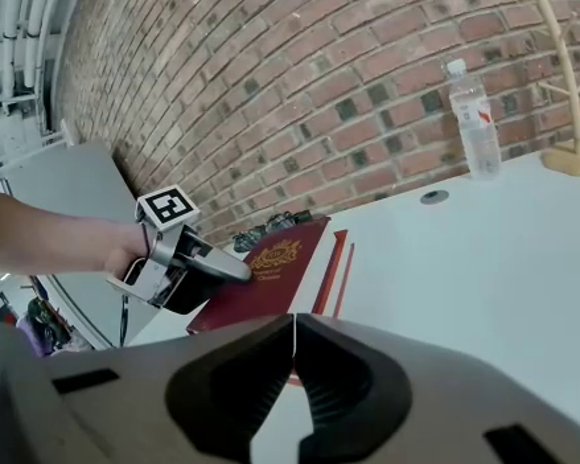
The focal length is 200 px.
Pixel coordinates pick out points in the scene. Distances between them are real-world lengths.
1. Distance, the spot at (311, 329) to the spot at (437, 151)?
0.473 m.
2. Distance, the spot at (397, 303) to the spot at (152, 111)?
0.921 m.
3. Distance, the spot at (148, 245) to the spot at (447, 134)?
0.572 m.
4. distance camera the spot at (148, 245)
0.218 m.
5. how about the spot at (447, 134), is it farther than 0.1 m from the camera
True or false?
True.
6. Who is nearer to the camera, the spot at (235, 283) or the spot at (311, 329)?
The spot at (311, 329).
